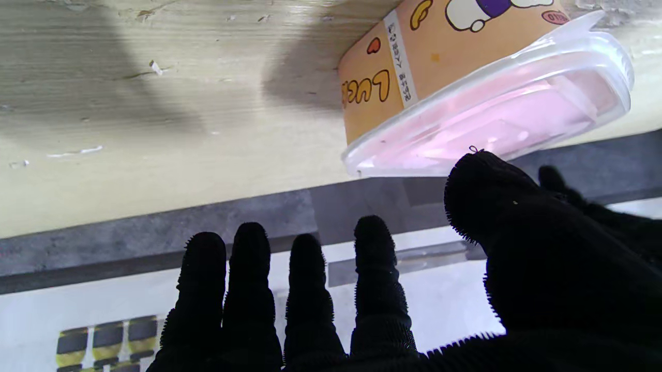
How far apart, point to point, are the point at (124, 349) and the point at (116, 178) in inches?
~9.4 inches

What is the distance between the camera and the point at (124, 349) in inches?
13.8 inches, roughly.

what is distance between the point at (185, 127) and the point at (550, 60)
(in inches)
7.8 inches or so.

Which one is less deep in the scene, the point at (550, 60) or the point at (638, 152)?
The point at (550, 60), by the look of it.

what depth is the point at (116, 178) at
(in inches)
It's roughly 10.1 inches from the lens.

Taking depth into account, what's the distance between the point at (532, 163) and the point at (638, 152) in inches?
I'd say 12.9 inches.

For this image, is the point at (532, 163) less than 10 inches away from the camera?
No

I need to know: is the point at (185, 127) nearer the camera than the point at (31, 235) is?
Yes

